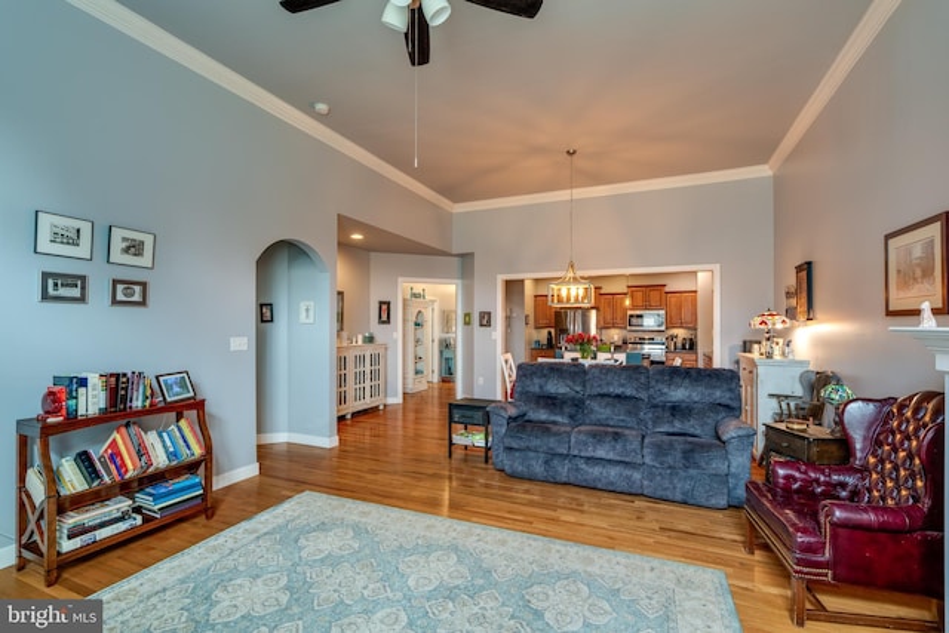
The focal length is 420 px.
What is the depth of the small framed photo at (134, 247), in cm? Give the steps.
Edges: (108, 247), (155, 247)
Actual size: about 32.0 cm
Size in pixels = 155 - 108 = 47 px
Distance from the camera = focal length * actual size / size in pixels = 420 * 32.0 / 47 = 286.0 cm
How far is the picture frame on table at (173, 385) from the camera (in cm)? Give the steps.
Edges: (158, 390), (193, 383)
Actual size: about 25.1 cm
Size in pixels = sqrt((193 - 158)^2 + (390 - 383)^2) = 36 px
Distance from the camera = focal length * actual size / size in pixels = 420 * 25.1 / 36 = 292.8 cm
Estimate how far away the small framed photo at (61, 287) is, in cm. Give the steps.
Edges: (40, 286), (87, 289)
Actual size: about 28.3 cm
Size in pixels = sqrt((87 - 40)^2 + (289 - 286)^2) = 47 px
Distance from the camera = focal length * actual size / size in pixels = 420 * 28.3 / 47 = 252.9 cm
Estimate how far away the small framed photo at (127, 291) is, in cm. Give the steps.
Edges: (110, 293), (148, 293)
Actual size: about 25.5 cm
Size in pixels = 148 - 110 = 38 px
Distance from the camera = focal length * actual size / size in pixels = 420 * 25.5 / 38 = 281.8 cm
